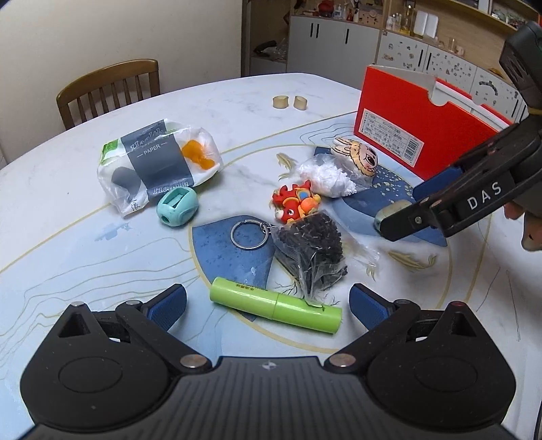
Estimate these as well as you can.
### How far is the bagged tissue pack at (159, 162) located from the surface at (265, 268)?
Approx. 13.0 centimetres.

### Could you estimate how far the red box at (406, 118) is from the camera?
Approx. 25.9 centimetres.

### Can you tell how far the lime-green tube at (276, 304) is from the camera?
Approx. 14.2 centimetres.

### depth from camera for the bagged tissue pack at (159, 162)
Approx. 20.4 centimetres.

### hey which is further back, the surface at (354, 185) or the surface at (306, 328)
The surface at (354, 185).

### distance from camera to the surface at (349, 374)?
Approx. 5.4 centimetres.

